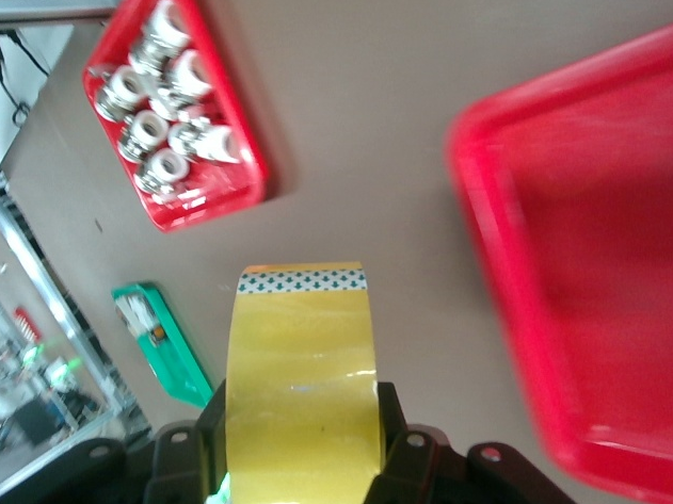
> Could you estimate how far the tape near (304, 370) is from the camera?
15.0 cm
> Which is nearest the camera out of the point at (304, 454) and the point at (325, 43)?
the point at (304, 454)
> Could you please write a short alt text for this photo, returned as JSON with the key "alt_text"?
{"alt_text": "A dark gripper and a shiny yellow object above a grey surface with red trays and a small green container"}
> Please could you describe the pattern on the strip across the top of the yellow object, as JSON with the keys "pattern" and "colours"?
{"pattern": "rows of small repeated shapes", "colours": ["dark green", "white"]}
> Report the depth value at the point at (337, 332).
15.8 cm
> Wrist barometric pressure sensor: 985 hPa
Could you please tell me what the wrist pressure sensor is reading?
985 hPa
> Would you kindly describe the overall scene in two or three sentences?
A dark gripper is at the bottom of the view, with a shiny yellow object between its parts, above a grey surface. One red tray holds several white and silvery items, another red tray is partly in view on the right, and a small green container sits on the left. Some cluttered equipment is visible in the background at the left edge.
